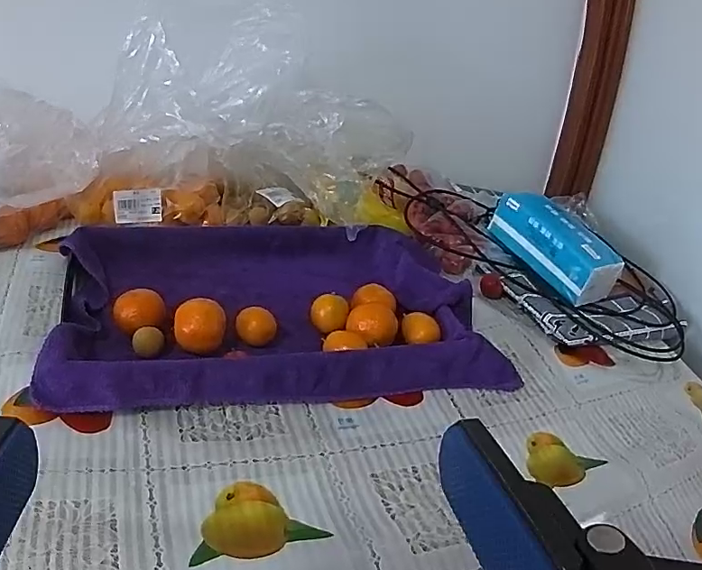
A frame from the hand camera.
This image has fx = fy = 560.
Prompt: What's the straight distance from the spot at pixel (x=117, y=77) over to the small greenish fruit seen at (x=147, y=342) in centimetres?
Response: Roughly 25.6 cm in a straight line.

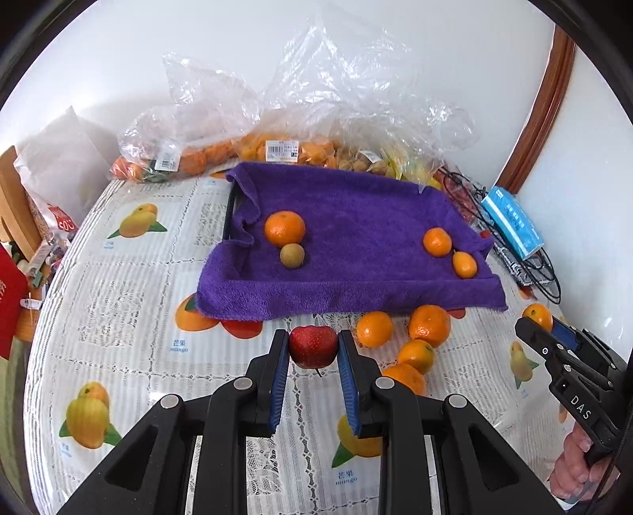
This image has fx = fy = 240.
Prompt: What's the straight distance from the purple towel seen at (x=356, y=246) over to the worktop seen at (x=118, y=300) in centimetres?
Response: Roughly 27.1 cm in a straight line.

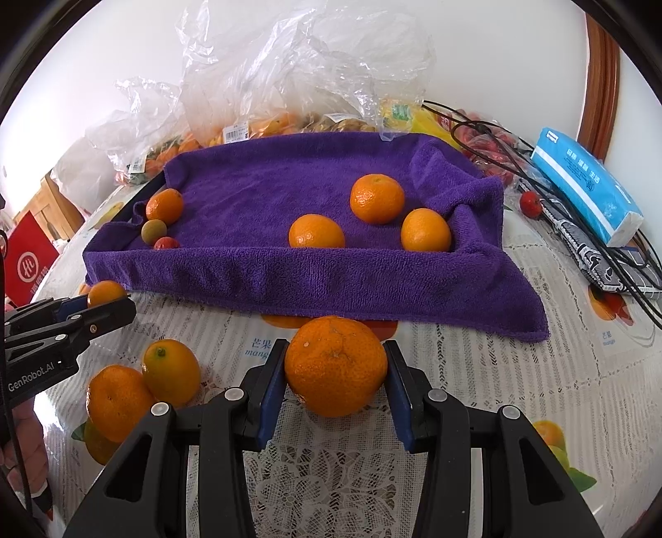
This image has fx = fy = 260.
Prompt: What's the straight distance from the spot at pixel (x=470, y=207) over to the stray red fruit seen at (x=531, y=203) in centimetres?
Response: Roughly 11.9 cm in a straight line.

